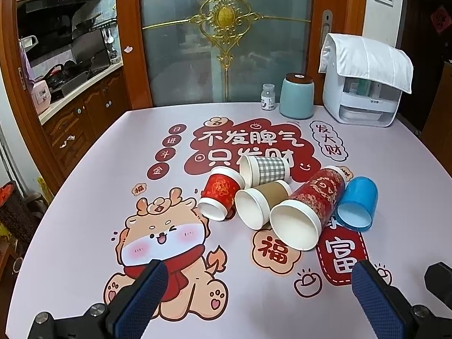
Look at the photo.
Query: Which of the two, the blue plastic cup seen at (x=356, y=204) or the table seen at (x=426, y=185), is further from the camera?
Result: The table.
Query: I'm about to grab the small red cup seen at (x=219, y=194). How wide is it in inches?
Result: Around 2.2 in.
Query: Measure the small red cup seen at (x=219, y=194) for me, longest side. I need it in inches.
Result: Around 3.9 in.
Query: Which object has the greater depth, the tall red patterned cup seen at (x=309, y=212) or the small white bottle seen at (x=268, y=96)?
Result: The small white bottle.
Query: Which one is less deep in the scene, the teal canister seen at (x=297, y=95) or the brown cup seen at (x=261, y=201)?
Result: The brown cup.
